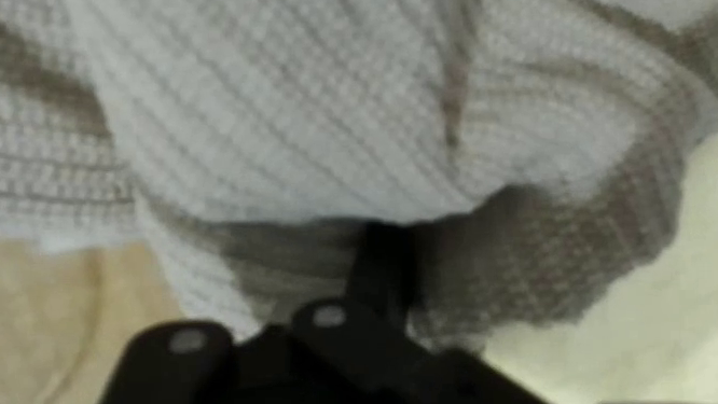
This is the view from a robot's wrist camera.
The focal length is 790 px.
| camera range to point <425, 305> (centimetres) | 15.9 |
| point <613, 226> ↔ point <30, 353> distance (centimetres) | 12.0 |
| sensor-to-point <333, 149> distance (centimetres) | 14.0 |
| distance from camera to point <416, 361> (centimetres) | 9.8 |
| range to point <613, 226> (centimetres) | 15.2 |
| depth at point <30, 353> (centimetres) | 17.3 |
